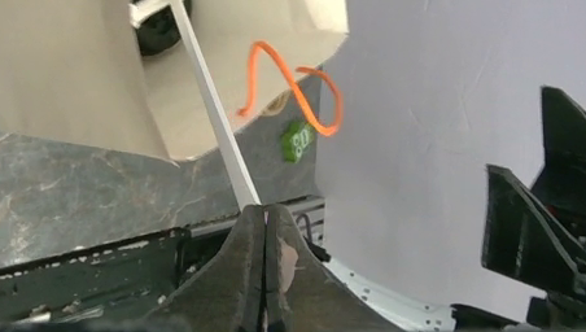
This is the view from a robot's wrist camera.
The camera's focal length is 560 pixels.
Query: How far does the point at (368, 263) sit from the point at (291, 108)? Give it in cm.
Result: Straight line: 31.8 centimetres.
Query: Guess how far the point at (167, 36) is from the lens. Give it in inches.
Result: It's 18.7 inches away.
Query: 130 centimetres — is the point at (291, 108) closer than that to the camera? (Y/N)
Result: Y.
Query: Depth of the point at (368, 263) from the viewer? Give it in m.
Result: Roughly 1.019 metres.
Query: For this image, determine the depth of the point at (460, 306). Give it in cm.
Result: It's 74.9 centimetres away.
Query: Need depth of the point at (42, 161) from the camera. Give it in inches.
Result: It's 20.6 inches away.
